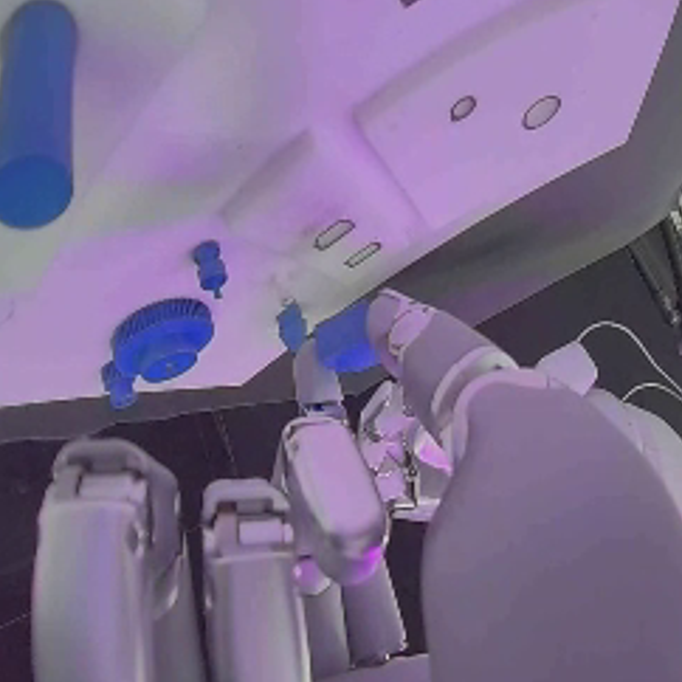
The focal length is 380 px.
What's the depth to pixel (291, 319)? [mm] Approx. 280 millimetres.
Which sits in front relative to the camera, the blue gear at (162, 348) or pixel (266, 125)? Pixel (266, 125).
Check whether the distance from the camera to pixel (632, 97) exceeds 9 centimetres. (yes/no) Yes.
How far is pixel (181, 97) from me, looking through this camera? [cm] Approx. 11.2 centimetres.
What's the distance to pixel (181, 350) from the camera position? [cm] Approx. 21.4 centimetres.
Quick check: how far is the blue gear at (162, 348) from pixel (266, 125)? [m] Approx. 0.120 metres.
